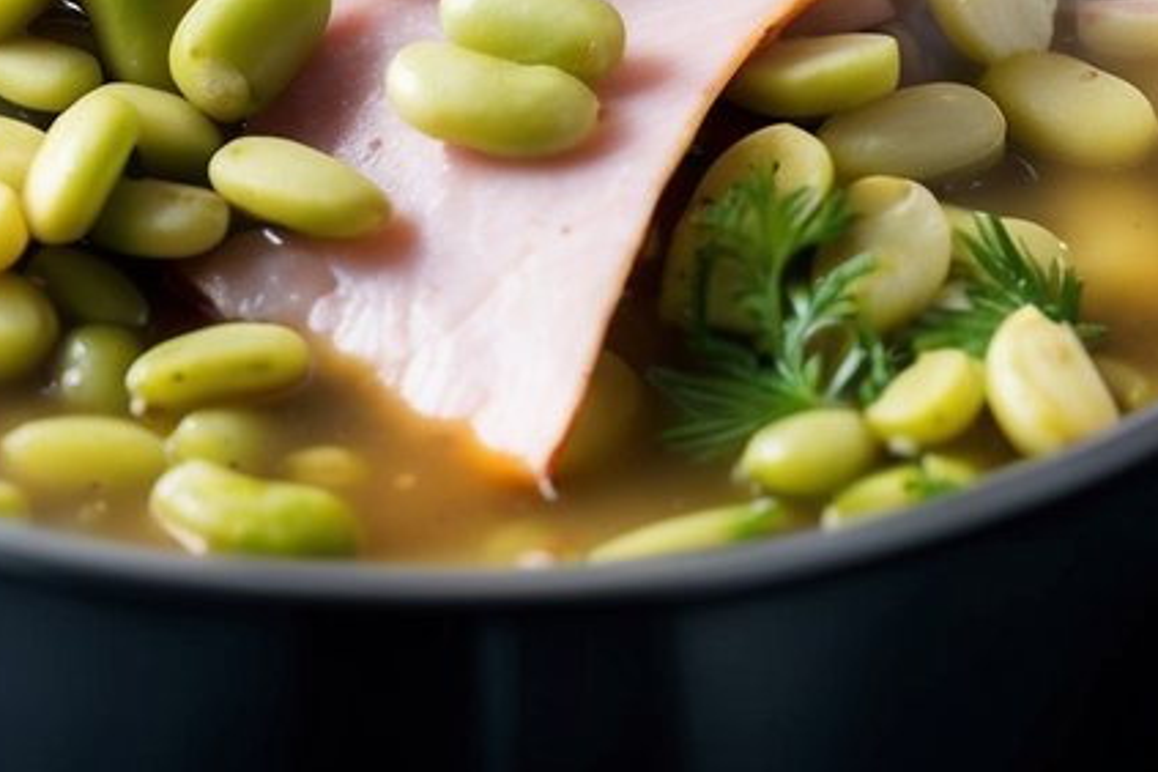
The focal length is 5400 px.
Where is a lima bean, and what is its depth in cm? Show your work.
Pixel: (250, 513)
Opposite edges: (154, 494), (359, 537)
Span in the image = √((359 − 154)² + (537 − 494)²) = 209 px
True span ≈ 1.9 cm
Distance from the camera = focal length × true span / span in the image = 5400 × 1.9 / 209 = 49.1 cm
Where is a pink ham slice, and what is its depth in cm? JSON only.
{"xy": [469, 217], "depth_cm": 52.3}
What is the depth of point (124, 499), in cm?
50.4
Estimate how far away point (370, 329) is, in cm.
52.2
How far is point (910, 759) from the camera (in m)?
0.45
